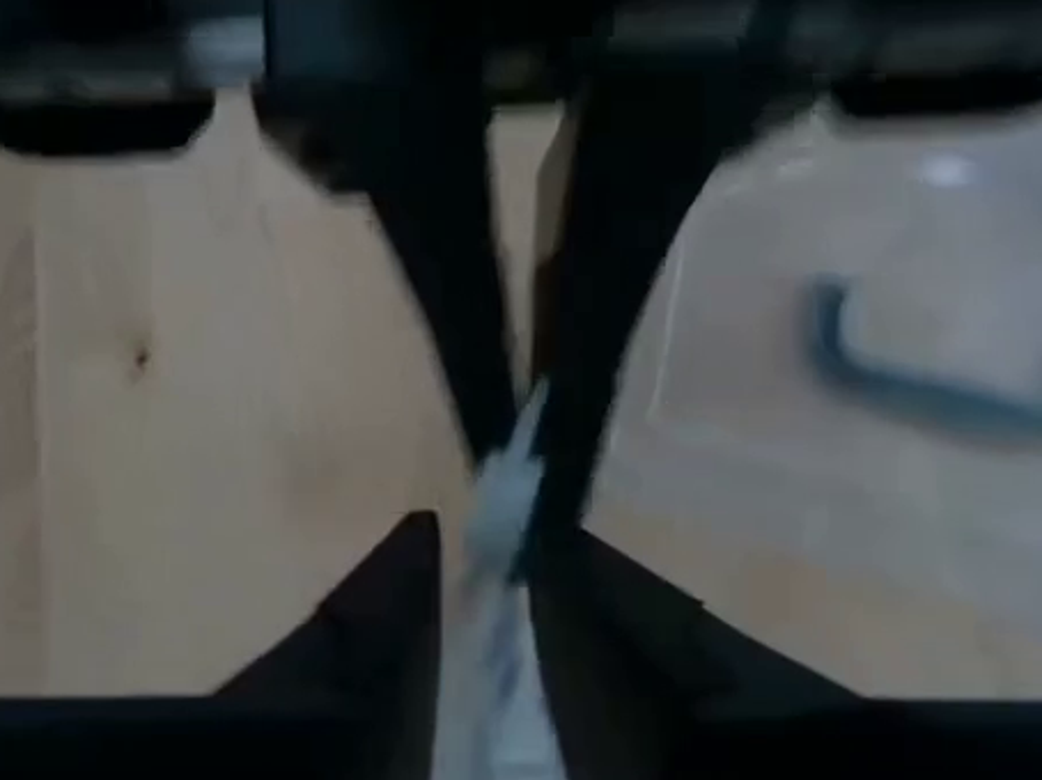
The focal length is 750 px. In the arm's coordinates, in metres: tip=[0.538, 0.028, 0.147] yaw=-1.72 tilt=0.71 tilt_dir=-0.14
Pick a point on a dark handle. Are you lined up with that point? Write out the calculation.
Dark handle: pixel (955, 404)
Going straight down, the gripper lands at: (455, 623)
Gap right in the picture: about 0.174 m
Gap up in the picture: about 0.072 m
Picture right, in the arm's axes = (cos(yaw), sin(yaw)) = (cos(-1.72), sin(-1.72)) = (-0.149, -0.989)
Picture up, in the arm's axes = (-sin(yaw), cos(yaw)) = (0.989, -0.149)
Move = gap right * picture right + gap up * picture up = 0.174 * (-0.149, -0.989) + 0.072 * (0.989, -0.149) = (0.045, -0.183) m
New position = tip + move = (0.538, 0.028) + (0.045, -0.183) = (0.583, -0.155) m
Length of the move = sqrt(0.045^2 + (-0.183)^2) = 0.188 m
Lined up (within 0.02 m)? 0.188 >= 0.02, so no
